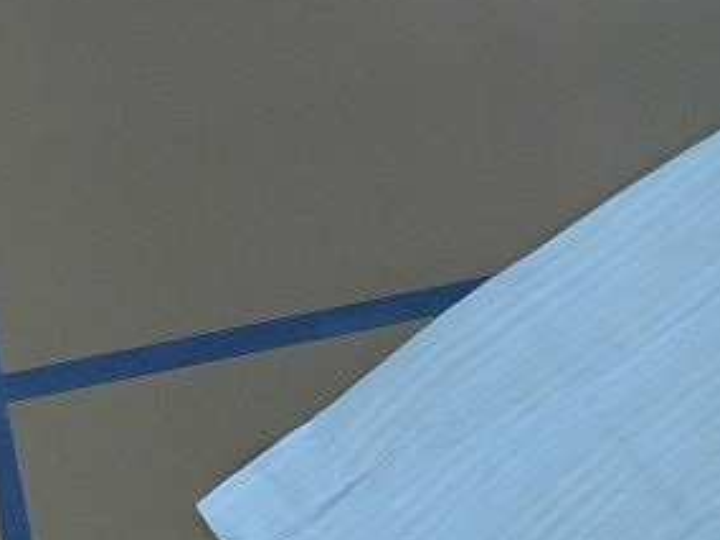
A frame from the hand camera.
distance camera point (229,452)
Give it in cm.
39.1 cm
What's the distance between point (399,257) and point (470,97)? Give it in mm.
62 mm
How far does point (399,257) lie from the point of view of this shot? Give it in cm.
41.3 cm
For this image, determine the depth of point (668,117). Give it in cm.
44.1 cm
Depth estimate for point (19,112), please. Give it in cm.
39.6 cm
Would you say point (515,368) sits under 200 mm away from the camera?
No
